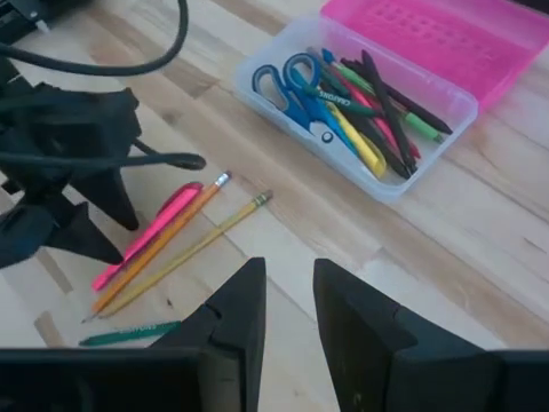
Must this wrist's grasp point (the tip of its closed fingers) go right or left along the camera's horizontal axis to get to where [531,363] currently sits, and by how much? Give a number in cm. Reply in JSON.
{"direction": "right", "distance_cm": 2.0}

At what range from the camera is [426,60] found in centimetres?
42.3

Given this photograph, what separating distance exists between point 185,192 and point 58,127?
137mm

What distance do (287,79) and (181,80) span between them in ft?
0.45

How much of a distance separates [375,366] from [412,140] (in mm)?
341

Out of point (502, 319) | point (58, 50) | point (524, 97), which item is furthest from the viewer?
point (58, 50)

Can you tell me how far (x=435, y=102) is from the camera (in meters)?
0.38

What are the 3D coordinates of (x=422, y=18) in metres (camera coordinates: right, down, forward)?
(0.177, -0.224, 0.452)

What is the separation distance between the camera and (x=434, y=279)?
0.32 m

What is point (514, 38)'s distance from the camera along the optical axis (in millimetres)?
417

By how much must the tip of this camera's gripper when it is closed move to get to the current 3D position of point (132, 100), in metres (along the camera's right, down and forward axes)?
(-0.113, -0.100, 0.167)

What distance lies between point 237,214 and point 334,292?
27.4 centimetres

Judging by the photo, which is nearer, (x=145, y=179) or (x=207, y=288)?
(x=207, y=288)

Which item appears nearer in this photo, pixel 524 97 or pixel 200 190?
pixel 200 190

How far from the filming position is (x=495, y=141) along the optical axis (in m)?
0.37

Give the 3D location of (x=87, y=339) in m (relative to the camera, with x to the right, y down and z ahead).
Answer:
(-0.162, 0.115, 0.308)

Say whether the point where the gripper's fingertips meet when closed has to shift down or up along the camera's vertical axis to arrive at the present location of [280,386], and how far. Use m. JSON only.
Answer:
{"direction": "down", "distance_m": 0.120}

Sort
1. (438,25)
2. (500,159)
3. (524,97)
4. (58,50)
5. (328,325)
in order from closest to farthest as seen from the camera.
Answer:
(328,325)
(500,159)
(524,97)
(438,25)
(58,50)

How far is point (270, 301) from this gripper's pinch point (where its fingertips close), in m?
0.21

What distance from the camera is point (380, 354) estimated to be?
0.209 feet

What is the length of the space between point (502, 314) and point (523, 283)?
1.30 inches

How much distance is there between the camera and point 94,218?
36.3 centimetres

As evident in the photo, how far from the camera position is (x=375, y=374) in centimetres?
6.6

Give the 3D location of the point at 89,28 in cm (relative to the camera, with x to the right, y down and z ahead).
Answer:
(-26.1, -25.1, 50.5)

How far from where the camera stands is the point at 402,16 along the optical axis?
45.7 cm

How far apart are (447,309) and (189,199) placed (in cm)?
24.7

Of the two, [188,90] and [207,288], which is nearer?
[207,288]
